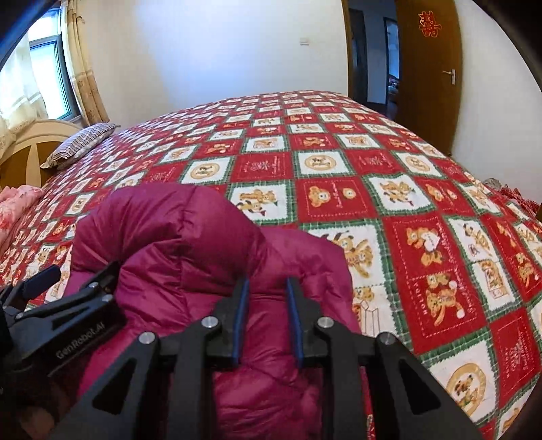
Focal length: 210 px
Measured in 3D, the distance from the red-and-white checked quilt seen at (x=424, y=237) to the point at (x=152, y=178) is 444 millimetres.
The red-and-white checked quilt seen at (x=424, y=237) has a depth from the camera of 178 millimetres.
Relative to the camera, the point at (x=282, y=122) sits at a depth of 510 millimetres.
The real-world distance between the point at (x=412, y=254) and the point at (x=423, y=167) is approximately 228 millimetres.
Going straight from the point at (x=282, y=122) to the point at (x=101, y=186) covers 522 millimetres.
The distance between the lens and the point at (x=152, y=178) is 354 millimetres.
